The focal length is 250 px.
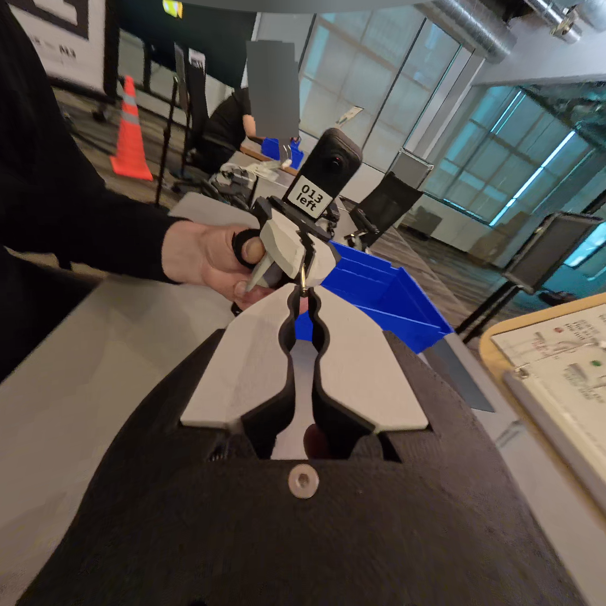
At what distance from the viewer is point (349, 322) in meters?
0.10

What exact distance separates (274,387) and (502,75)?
5510 mm

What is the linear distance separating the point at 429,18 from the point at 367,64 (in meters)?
0.93

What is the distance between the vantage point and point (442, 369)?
525mm

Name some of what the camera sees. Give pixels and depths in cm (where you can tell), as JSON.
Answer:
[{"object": "small dark nut", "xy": [305, 289]}, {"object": "orange cone", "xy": [129, 131], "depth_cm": 213.4}, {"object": "grey table", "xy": [82, 344], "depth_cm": 26.9}]

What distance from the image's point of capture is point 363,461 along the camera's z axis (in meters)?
0.05

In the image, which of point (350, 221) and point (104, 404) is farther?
point (350, 221)

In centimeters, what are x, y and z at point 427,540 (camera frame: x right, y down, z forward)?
(2.1, 4.0, 4.3)

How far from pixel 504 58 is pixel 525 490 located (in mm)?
5542

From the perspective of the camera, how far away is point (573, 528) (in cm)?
35.3

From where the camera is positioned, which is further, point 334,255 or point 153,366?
point 153,366

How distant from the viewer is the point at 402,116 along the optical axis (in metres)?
4.52

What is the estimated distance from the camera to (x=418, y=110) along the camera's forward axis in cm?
447.0

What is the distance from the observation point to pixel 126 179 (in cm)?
224.2

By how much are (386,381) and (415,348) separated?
1.405ft

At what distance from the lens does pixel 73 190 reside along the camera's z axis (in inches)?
11.15

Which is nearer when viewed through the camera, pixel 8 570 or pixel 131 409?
pixel 8 570

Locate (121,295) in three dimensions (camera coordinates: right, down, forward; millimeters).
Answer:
(-240, -10, 336)
